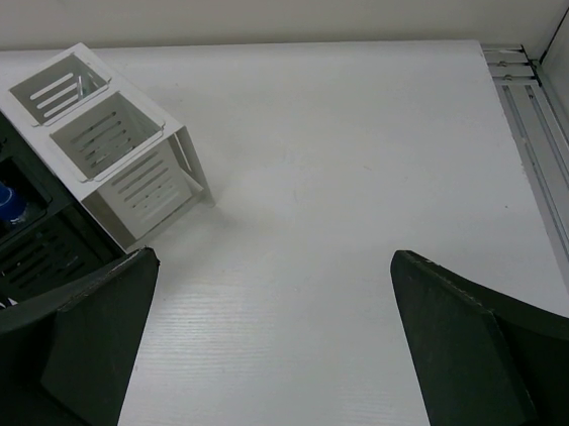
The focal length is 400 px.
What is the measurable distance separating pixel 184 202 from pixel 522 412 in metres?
0.393

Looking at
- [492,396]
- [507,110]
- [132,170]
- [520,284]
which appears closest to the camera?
[492,396]

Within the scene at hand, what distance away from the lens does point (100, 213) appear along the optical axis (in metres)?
0.339

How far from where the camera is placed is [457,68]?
1.798 ft

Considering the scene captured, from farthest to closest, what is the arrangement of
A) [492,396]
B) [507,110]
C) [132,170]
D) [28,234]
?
[507,110]
[132,170]
[28,234]
[492,396]

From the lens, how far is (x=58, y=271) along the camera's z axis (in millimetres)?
351

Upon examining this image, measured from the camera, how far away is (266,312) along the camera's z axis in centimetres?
38.3

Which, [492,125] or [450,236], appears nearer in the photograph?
[450,236]

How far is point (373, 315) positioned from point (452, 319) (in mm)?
289

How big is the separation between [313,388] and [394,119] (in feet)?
1.091

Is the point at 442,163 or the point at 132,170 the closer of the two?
the point at 132,170

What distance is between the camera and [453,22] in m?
0.567

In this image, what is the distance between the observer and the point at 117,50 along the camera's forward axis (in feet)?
2.008

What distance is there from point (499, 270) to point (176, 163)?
33.0cm

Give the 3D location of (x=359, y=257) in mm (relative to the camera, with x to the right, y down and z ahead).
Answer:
(75, 45, 408)

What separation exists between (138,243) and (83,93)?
0.177m

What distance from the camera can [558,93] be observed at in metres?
0.553

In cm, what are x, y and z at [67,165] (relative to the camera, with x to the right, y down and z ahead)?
(-18.0, -4.0, 32.2)

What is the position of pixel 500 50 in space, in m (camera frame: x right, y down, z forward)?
(0.319, -0.240, 0.586)

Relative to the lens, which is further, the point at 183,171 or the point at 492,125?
the point at 492,125

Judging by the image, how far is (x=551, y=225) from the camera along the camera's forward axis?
0.432 m

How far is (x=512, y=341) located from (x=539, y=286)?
0.372 metres

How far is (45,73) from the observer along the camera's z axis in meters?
0.396
